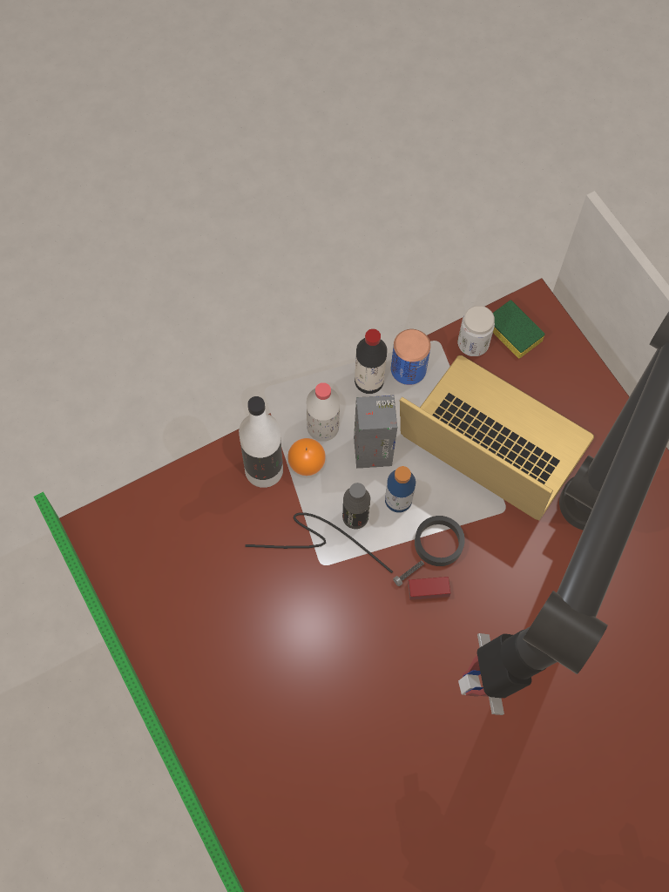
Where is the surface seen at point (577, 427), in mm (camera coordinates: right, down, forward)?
(491, -38, 2332)

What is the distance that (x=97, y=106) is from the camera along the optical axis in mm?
3803

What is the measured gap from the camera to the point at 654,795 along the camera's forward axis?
2056 millimetres

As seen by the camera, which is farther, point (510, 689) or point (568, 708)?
point (568, 708)

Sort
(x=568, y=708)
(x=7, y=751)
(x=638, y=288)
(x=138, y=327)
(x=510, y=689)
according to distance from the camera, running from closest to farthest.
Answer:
(x=510, y=689) → (x=568, y=708) → (x=638, y=288) → (x=7, y=751) → (x=138, y=327)

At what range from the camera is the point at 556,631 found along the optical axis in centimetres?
164.3

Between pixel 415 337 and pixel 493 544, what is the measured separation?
437 millimetres

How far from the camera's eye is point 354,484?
2138 mm

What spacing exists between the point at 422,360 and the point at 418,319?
4.017ft

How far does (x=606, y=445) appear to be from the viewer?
2.070 meters

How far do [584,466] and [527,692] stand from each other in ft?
1.413

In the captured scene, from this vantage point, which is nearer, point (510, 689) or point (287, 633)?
point (510, 689)

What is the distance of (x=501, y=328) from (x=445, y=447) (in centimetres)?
33.4

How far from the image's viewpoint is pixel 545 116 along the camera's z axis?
12.484 feet

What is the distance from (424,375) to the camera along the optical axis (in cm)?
237.3

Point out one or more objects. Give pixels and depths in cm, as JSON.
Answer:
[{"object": "block", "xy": [469, 683], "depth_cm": 182.6}]

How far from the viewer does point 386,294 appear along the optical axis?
138.80 inches

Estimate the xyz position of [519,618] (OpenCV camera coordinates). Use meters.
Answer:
(0.349, 0.326, 2.184)
